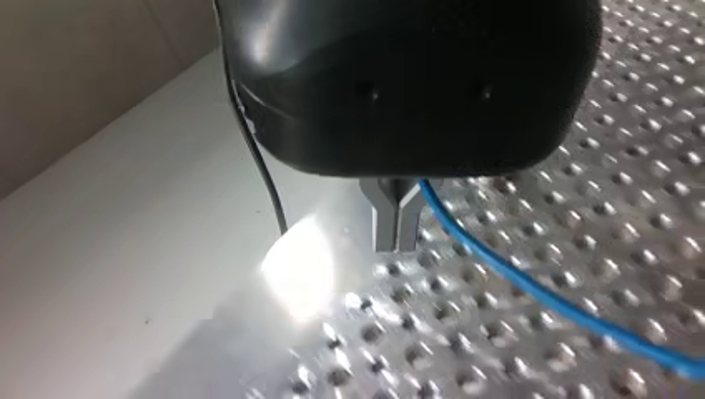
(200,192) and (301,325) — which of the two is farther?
(200,192)

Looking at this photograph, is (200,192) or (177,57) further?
(177,57)

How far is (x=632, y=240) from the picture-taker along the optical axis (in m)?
0.185

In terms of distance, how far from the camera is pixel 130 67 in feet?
7.528

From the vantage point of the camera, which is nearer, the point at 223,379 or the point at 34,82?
the point at 223,379

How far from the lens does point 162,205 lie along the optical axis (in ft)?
5.348

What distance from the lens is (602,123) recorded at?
9.45 inches

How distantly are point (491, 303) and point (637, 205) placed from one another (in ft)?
0.235

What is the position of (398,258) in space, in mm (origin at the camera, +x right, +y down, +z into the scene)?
(17, 18, 211)

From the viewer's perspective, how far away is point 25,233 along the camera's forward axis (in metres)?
1.752

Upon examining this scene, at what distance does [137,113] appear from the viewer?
227.3 centimetres

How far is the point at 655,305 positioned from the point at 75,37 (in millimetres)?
2421

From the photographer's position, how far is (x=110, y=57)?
2213 mm

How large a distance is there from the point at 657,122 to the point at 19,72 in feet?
7.576

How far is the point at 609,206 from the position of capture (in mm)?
200

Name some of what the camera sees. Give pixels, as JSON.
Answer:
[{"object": "black wire", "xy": [256, 157]}, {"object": "blue cable", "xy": [532, 291]}]

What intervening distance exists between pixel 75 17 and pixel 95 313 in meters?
1.376

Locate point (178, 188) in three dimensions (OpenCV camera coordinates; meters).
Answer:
(-0.595, -0.088, 1.679)
